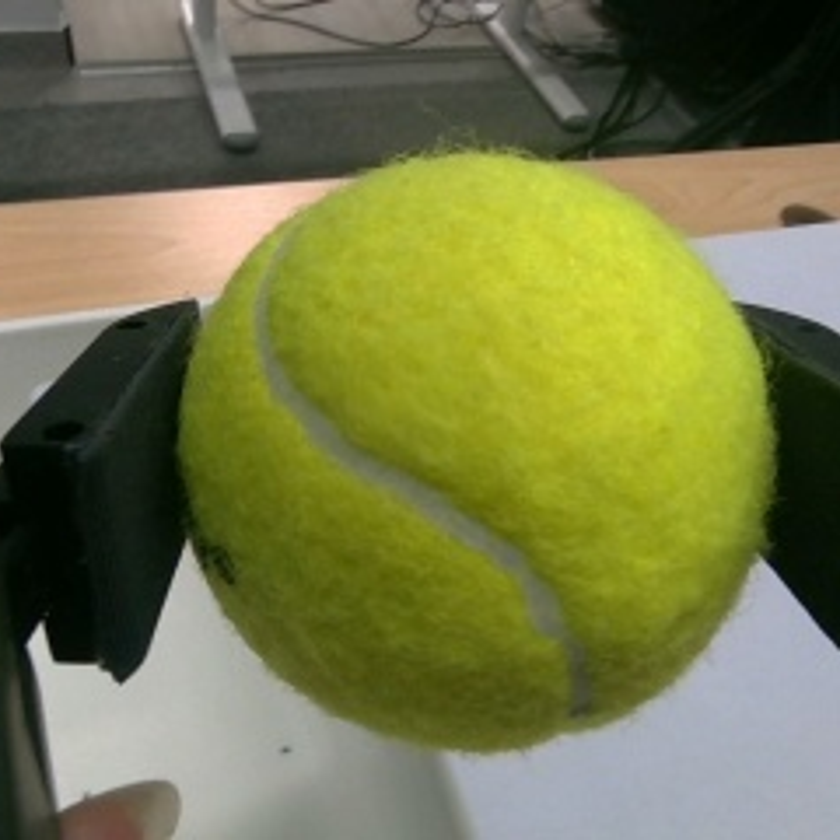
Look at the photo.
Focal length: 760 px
Hey, how wide's the yellow-green tennis ball at (477, 446)?
A. 97 mm
B. 53 mm
C. 29 mm
D. 175 mm
-> B.
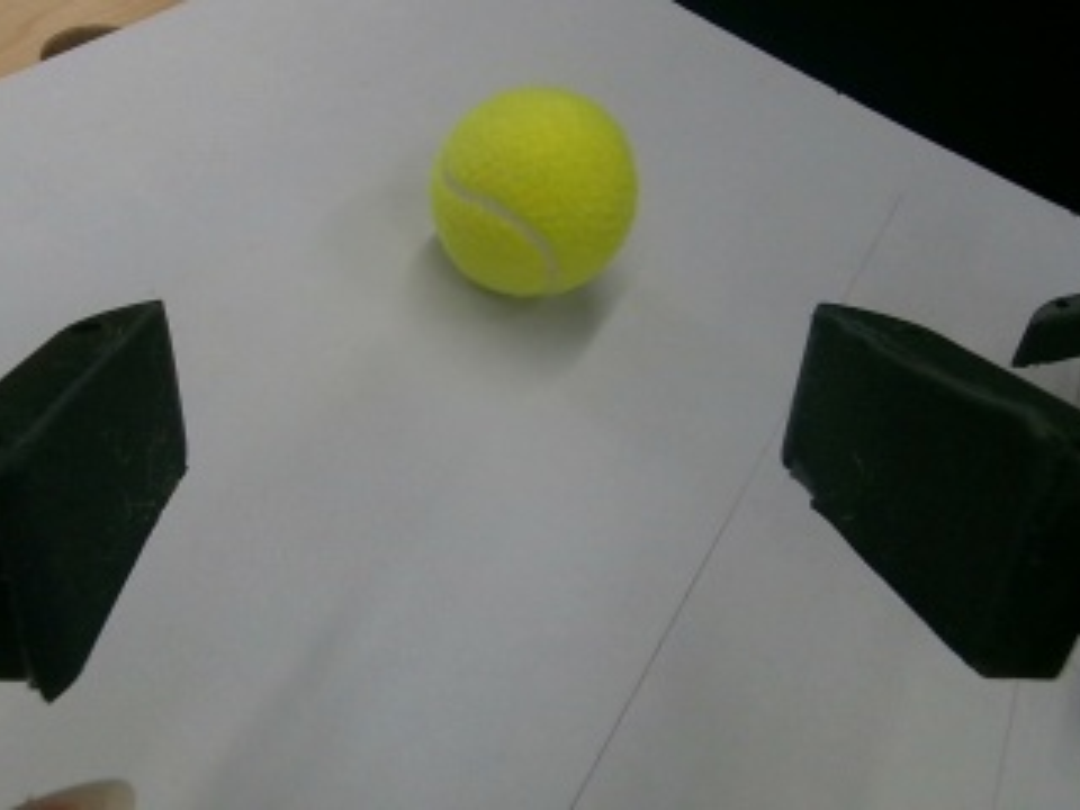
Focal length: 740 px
Hey, how wide's the tennis ball at (534, 173)?
A. 135 mm
B. 63 mm
C. 614 mm
D. 288 mm
-> B.
